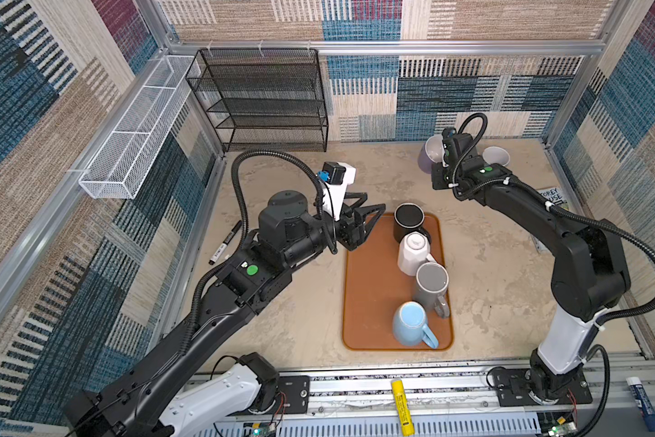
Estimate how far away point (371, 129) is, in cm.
123.5
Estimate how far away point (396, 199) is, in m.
1.086
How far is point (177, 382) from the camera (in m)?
0.423
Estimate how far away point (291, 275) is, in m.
0.519
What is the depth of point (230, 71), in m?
1.040
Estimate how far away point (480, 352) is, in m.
0.806
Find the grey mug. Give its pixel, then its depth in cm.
(432, 279), 79.3 cm
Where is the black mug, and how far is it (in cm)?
(408, 216), 92.2 cm
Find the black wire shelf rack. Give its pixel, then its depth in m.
(242, 92), 1.106 m
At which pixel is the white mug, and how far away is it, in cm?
(414, 247), 84.8 cm
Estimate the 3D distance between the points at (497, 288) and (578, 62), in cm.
71.2
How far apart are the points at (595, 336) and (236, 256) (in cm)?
57.5
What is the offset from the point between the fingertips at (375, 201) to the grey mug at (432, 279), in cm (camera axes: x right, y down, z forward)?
13.3, 18.7, 13.6
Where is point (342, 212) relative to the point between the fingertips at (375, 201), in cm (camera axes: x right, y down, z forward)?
-5.6, 1.3, -7.7
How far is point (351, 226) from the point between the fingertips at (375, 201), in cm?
10.8
